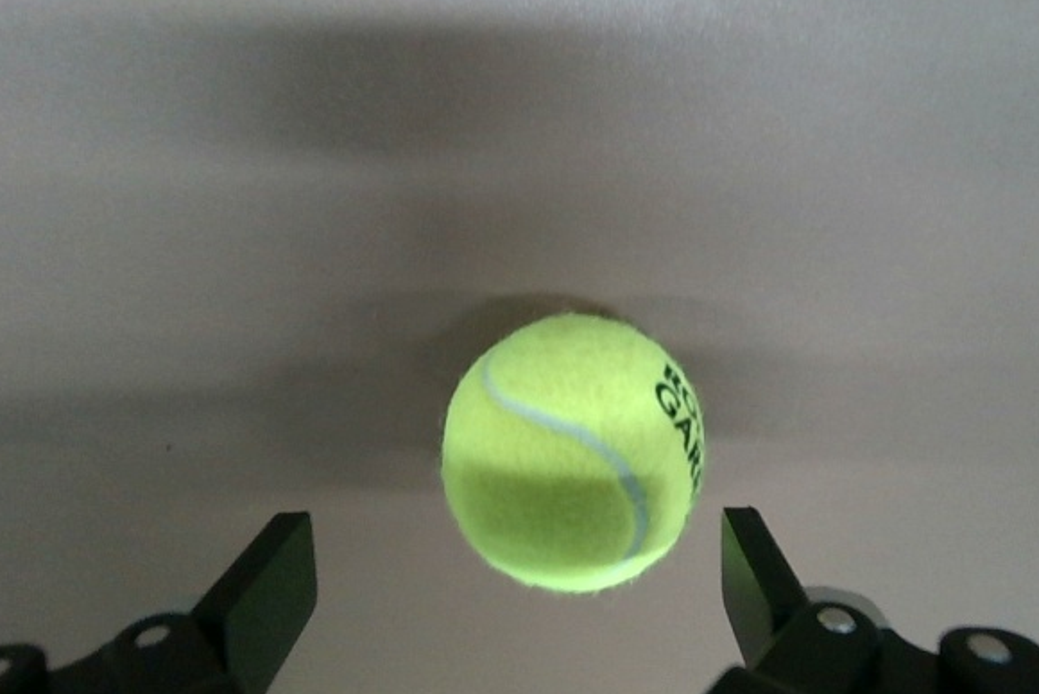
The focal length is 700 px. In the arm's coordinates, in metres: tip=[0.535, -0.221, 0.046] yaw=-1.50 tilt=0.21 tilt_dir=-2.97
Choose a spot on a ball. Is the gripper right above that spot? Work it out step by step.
Ball: pixel (574, 452)
Where the gripper would land: (519, 526)
Error right in the image ≈ 0.013 m
Error up in the image ≈ 0.026 m
Image right, in the arm's axes = (cos(yaw), sin(yaw)) = (cos(-1.50), sin(-1.50)) = (0.071, -0.997)
Image up, in the arm's axes = (-sin(yaw), cos(yaw)) = (0.997, 0.071)
Move = error right × image right + error up × image up = 0.013 × (0.071, -0.997) + 0.026 × (0.997, 0.071) = (0.027, -0.011) m
New position = tip + move = (0.535, -0.221) + (0.027, -0.011) = (0.562, -0.232) m
Distance to move = √(0.027² + (-0.011)²) = 0.029 m
Lined up (within 0.02 m)? 0.029 ≥ 0.02, so no
